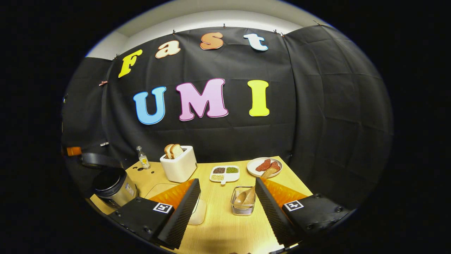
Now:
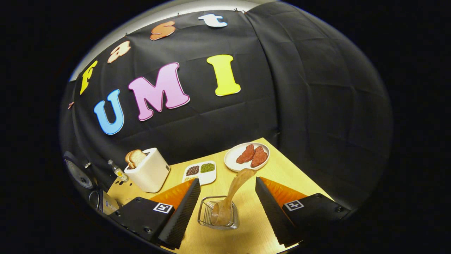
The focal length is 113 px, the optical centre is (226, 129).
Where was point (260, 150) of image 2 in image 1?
[275, 164]
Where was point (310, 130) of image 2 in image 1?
[317, 156]
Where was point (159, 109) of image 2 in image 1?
[200, 115]
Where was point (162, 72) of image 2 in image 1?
[209, 85]
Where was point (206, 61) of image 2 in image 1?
[247, 84]
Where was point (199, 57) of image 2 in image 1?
[241, 78]
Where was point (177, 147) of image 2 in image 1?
[205, 149]
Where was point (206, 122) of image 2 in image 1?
[236, 135]
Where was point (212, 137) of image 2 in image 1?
[237, 148]
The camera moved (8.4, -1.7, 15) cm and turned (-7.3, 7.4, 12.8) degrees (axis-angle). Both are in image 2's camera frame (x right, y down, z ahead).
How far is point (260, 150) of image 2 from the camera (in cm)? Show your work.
Match in image 1: (275, 164)
Lens distortion: too large to triangulate
Estimated depth ≈ 46.1 cm
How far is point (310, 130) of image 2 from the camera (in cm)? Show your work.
Match in image 1: (317, 156)
Lens distortion: too large to triangulate
Estimated depth ≈ 62.6 cm
